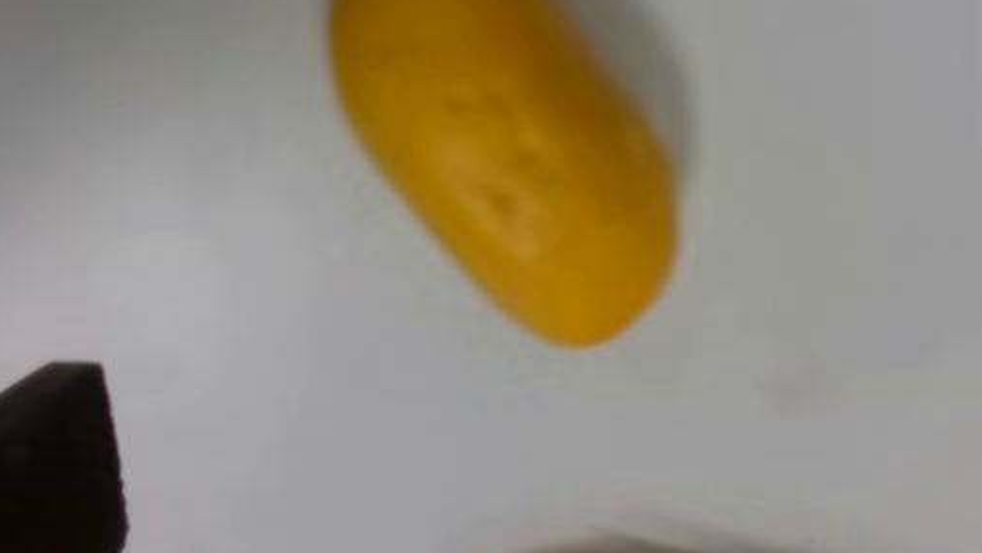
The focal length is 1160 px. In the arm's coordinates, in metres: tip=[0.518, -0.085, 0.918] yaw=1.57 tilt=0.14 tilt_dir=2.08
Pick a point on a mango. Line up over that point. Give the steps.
Mango: pixel (484, 105)
Where the gripper would land: (518, 97)
Offset right in the picture ≈ -0.007 m
Offset up in the picture ≈ -0.001 m
Picture right, in the arm's axes = (cos(yaw), sin(yaw)) = (cos(1.57), sin(1.57)) = (0.001, 1.000)
Picture up, in the arm's axes = (-sin(yaw), cos(yaw)) = (-1.000, 0.001)
Move = offset right · picture right + offset up · picture up = -0.007 · (0.001, 1.000) + (-0.001) · (-1.000, 0.001) = (0.001, -0.007) m
Goal = tip + move = (0.518, -0.085) + (0.001, -0.007) = (0.519, -0.092) m
Length of the move = √(0.001² + (-0.007)²) = 0.007 m
Lined up already (within 0.02 m)? 0.007 < 0.02, so yes
